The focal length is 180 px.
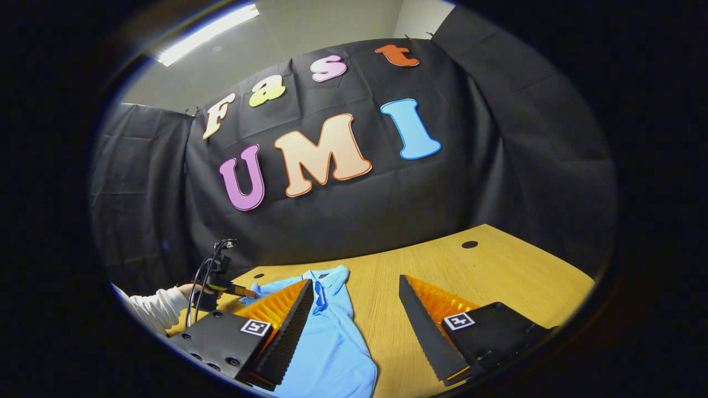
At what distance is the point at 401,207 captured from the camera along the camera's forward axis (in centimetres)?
62.7

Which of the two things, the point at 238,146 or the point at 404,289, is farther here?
the point at 238,146

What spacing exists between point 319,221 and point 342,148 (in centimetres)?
33.0

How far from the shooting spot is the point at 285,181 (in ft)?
2.203

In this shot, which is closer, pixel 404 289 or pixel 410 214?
pixel 404 289

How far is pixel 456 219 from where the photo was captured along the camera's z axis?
1.984 ft

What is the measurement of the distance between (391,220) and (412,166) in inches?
9.48

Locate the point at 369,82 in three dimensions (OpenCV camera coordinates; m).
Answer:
(0.071, -0.625, 0.626)

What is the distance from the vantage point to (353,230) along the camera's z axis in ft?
2.186

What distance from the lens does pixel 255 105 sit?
0.721 m

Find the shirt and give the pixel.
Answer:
(332, 342)

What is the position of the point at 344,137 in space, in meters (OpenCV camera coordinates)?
(-0.036, -0.291, 0.642)

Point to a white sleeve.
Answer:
[157, 309]

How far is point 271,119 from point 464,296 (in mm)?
1010

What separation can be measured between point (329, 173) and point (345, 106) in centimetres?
34.4

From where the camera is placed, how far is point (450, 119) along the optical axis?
0.567m

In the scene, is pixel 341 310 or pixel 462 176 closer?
pixel 341 310

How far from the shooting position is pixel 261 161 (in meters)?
0.681

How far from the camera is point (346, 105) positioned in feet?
2.116
